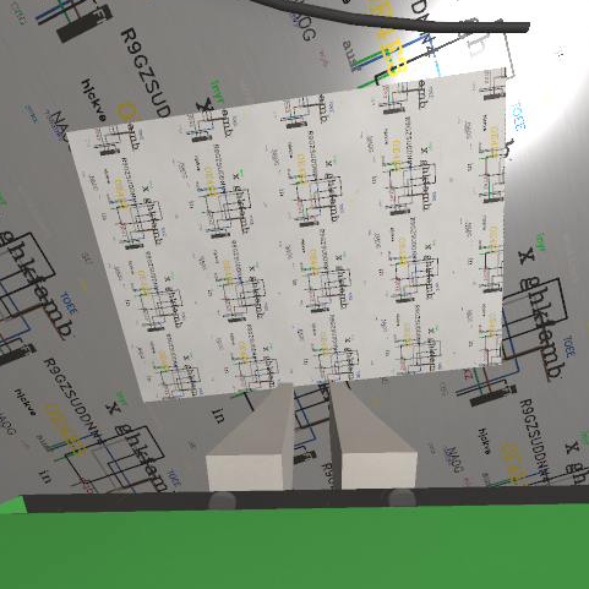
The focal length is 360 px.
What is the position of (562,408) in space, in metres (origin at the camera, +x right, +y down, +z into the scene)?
(0.223, 0.095, 0.283)

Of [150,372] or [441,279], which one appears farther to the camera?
[150,372]

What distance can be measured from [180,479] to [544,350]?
1.079 feet

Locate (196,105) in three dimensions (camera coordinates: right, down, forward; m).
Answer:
(-0.065, -0.126, 0.251)

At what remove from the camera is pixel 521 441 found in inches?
11.53

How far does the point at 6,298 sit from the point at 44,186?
9.5 centimetres

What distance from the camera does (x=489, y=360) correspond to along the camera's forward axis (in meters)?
0.278

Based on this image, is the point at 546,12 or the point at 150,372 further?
the point at 150,372

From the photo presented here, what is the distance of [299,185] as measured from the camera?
25.8 cm

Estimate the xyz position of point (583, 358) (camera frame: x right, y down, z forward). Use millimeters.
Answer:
(230, 51, 272)

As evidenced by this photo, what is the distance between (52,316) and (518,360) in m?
0.373

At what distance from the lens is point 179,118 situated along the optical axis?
0.254 m

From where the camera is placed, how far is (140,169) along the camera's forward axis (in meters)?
0.264

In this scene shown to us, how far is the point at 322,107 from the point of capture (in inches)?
9.65

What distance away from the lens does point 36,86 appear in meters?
0.256

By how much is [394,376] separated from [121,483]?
10.44 inches

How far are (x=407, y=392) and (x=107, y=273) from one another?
0.255 metres

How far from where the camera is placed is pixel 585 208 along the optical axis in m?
0.247

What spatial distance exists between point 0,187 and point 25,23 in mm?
107

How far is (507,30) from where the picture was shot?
223 millimetres
